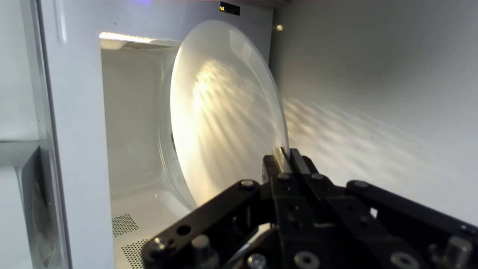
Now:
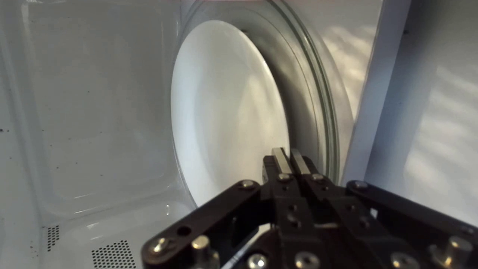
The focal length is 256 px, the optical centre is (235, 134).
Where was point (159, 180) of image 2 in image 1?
[149, 176]
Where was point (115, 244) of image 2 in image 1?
[121, 216]
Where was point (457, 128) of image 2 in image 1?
[291, 123]
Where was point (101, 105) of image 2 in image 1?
[111, 123]
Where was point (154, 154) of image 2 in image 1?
[145, 157]
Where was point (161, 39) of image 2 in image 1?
[151, 80]
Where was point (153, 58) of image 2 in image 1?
[145, 92]
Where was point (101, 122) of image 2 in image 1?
[110, 135]
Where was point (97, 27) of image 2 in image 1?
[111, 74]
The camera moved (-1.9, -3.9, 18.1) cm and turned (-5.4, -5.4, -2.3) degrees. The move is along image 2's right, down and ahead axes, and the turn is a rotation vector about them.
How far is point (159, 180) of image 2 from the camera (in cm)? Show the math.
Match in image 1: (149, 176)
Lens distortion: small
With the camera's turn undone = (149, 176) rotated by (5.4, 5.4, 2.3) degrees = (175, 148)
Disparity in y = 148 − 180 = -32 px
Pixels from centre = 148 − 134 = 14 px
Depth = (focal length × move down − pixels from centre × move ahead) / disparity = (256 × (-3.9) − 14 × 18.1) / (-32) = (-998.4 − 253.4) / (-32) = -1251.8 / (-32) = 39.1 cm
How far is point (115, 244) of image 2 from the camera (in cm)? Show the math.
Match in image 1: (121, 216)
Lens distortion: small
With the camera's turn undone = (121, 216) rotated by (5.4, 5.4, 2.3) degrees = (149, 184)
Disparity in y = 184 − 244 = -60 px
Pixels from centre = 184 − 134 = 50 px
Depth = (focal length × move down − pixels from centre × move ahead) / disparity = (256 × (-3.9) − 50 × 18.1) / (-60) = (-998.4 − 905) / (-60) = -1903.4 / (-60) = 31.7 cm
